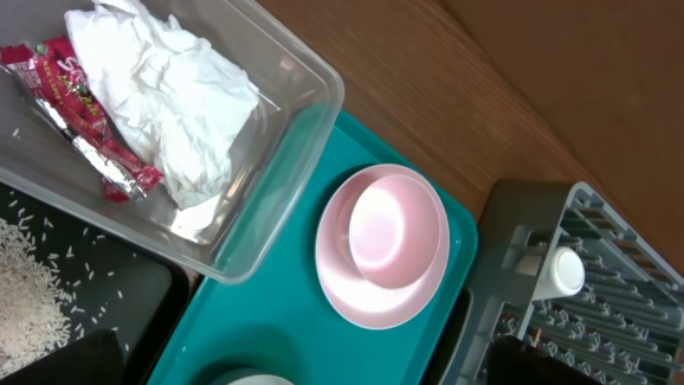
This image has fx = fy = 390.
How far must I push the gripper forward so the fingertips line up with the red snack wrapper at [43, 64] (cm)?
21.9 cm

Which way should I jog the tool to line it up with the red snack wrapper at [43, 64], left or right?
Left

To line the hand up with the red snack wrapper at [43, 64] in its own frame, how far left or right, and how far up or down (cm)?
Left 18.8 cm, then up 4.9 cm

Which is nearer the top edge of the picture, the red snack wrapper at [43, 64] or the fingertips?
The red snack wrapper at [43, 64]

